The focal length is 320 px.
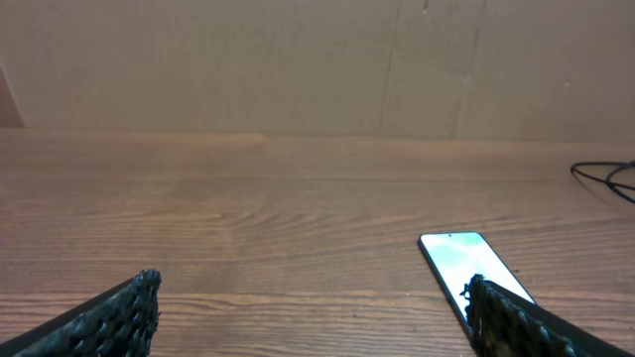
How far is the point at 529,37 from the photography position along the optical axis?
555 millimetres

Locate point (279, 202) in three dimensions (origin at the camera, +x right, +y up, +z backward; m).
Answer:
(-0.051, -0.031, -0.423)

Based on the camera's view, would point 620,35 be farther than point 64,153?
Yes

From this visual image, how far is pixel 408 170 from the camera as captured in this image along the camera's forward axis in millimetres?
515

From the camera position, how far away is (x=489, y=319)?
0.284 ft

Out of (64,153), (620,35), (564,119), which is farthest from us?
(564,119)

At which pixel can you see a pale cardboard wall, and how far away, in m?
(299, 59), 0.562 m

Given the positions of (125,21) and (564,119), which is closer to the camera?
(125,21)

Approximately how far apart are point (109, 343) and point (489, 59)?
0.661m

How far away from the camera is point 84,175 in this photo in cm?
46.4

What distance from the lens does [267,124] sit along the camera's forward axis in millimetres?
617

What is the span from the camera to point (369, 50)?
1.830ft

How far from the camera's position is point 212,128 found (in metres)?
0.617

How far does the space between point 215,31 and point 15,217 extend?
1.251 ft

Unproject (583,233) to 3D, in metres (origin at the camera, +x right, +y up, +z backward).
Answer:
(0.328, -0.067, -0.393)

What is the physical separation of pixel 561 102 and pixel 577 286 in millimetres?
443

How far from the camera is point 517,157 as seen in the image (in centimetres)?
57.6

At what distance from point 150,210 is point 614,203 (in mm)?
633
